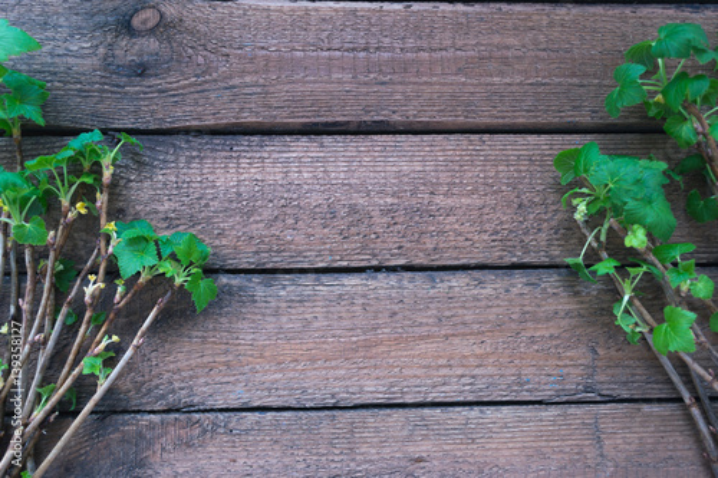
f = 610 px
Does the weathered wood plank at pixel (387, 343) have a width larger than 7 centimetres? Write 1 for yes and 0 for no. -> 1
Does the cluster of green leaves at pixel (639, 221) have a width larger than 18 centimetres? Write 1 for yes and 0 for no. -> 0
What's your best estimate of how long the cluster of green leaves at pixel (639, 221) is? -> 20.1 centimetres
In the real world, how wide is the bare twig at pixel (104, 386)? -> 0.6 centimetres
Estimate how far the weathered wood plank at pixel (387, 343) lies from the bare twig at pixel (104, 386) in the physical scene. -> 25.4 centimetres
